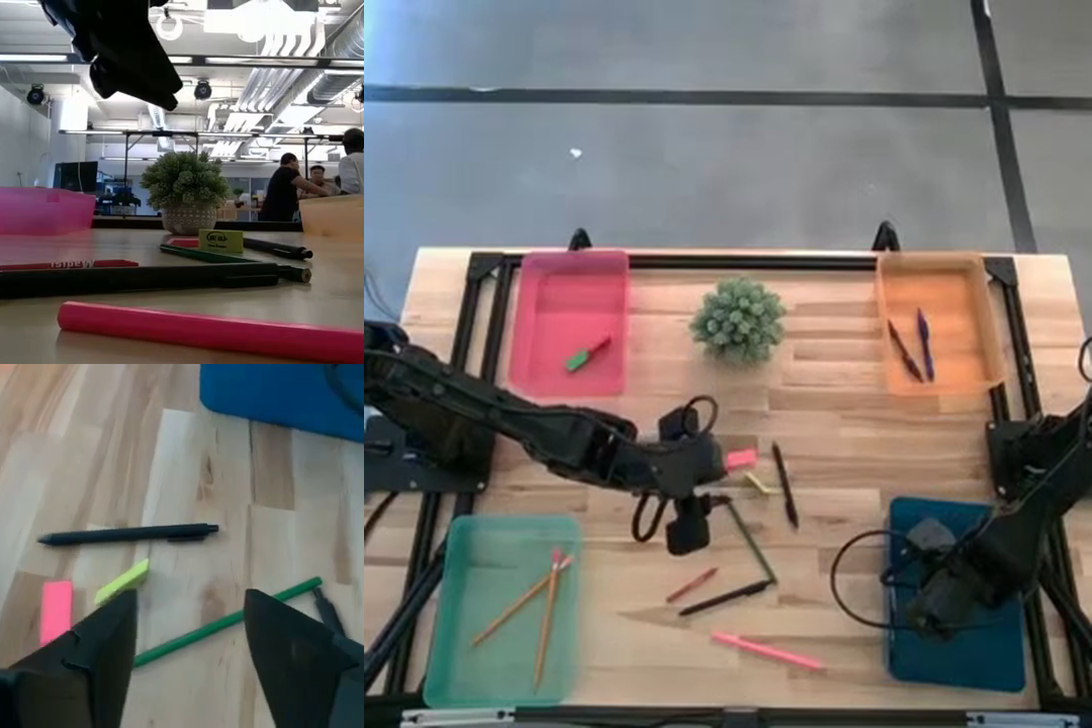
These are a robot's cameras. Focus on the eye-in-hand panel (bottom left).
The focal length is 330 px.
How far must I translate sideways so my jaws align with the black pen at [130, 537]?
Left: 4.1 cm.
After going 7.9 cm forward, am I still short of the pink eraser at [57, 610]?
Yes.
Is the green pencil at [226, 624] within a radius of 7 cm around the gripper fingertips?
No.
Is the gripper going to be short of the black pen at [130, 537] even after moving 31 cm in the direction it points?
No.
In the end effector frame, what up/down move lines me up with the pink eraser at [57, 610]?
Down: 6.7 cm.
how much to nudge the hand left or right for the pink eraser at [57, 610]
Left: 9.0 cm.
